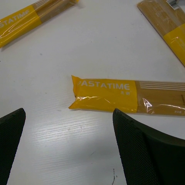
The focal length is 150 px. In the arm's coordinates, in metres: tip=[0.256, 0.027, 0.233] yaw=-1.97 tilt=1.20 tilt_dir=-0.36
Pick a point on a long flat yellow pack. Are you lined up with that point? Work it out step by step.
Long flat yellow pack: at (105, 94)
Going straight down, the gripper lands at: (80, 129)
Gap right in the image ≈ 0.058 m
Gap up in the image ≈ 0.076 m
Image right, in the arm's axes = (cos(yaw), sin(yaw)) = (cos(-1.97), sin(-1.97)) = (-0.389, -0.921)
Image up, in the arm's axes = (-sin(yaw), cos(yaw)) = (0.921, -0.389)
Move = gap right × image right + gap up × image up = 0.058 × (-0.389, -0.921) + 0.076 × (0.921, -0.389) = (0.047, -0.083) m
New position = tip + move = (0.256, 0.027) + (0.047, -0.083) = (0.303, -0.056) m
Length of the move = √(0.047² + (-0.083)²) = 0.095 m
Lined up (within 0.02 m)? 0.095 ≥ 0.02, so no
